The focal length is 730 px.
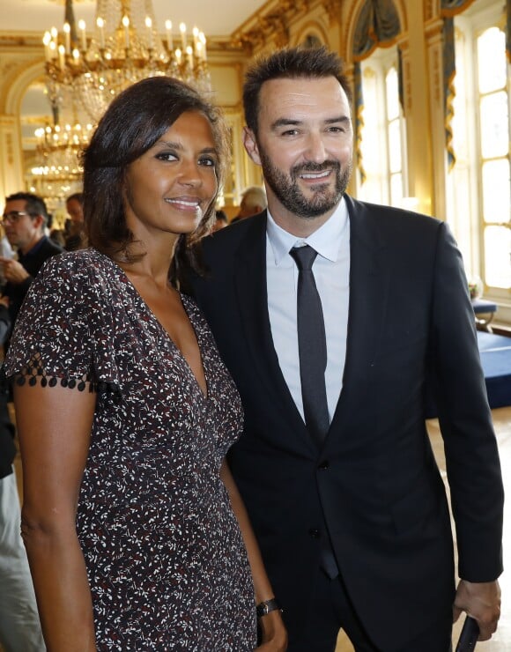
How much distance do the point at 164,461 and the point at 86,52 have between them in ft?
19.2

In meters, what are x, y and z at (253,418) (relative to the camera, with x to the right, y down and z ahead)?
(-0.01, 0.23, 1.81)

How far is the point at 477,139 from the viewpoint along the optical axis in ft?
28.5

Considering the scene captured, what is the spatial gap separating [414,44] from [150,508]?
8.60m

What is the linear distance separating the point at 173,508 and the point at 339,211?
0.90 meters

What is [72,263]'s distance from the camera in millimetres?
1379

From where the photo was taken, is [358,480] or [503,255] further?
[503,255]

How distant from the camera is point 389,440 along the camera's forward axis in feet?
5.87

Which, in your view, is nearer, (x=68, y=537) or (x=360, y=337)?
(x=68, y=537)

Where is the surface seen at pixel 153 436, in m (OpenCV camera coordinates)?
(-0.19, 0.21, 1.38)

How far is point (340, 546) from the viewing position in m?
1.79

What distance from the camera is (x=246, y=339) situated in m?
1.82

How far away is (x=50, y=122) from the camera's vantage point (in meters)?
17.5

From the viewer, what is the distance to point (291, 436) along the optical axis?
1.76 m

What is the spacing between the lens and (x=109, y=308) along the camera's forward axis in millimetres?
1379

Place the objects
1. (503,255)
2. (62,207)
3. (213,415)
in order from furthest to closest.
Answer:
1. (62,207)
2. (503,255)
3. (213,415)

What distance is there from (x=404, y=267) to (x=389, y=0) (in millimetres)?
8570

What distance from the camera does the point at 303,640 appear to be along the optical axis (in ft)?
6.22

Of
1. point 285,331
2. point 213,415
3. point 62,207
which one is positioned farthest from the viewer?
point 62,207

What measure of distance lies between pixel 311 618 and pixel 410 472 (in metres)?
0.46

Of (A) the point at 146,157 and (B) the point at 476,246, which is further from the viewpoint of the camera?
(B) the point at 476,246

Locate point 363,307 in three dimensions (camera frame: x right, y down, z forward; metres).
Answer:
(0.26, -0.05, 1.76)

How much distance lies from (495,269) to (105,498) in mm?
8027
